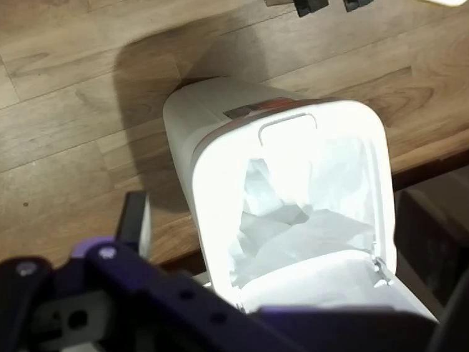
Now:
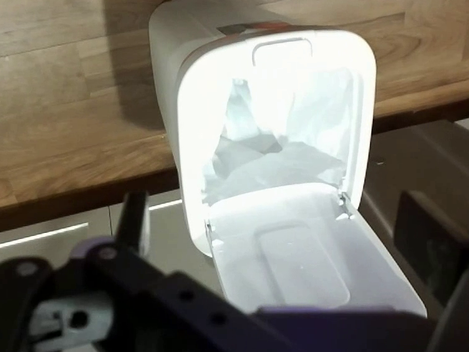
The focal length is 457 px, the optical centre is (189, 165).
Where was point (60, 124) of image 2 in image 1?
[89, 218]
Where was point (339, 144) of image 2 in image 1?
[363, 208]
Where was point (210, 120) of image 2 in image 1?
[228, 201]
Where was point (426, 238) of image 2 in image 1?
on the gripper
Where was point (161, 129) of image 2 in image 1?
[186, 211]
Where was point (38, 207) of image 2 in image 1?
hidden
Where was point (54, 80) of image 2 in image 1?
[79, 177]
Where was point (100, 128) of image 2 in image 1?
hidden
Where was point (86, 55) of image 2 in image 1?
[107, 150]
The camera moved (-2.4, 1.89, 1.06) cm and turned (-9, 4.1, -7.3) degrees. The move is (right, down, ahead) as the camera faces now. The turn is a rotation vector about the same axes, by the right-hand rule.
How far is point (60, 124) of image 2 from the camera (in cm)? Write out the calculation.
Match in image 1: (89, 218)
Lens distortion: small
With the camera's turn undone = (89, 218) rotated by (9, -4.1, 7.3) degrees = (53, 131)
Parallax in x = 53 - 60 = -7 px, too small to triangulate
Depth ≈ 125.0 cm
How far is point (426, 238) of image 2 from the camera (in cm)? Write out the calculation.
Match in image 1: it moves with the camera, so can't triangulate
Depth ≈ 14.1 cm
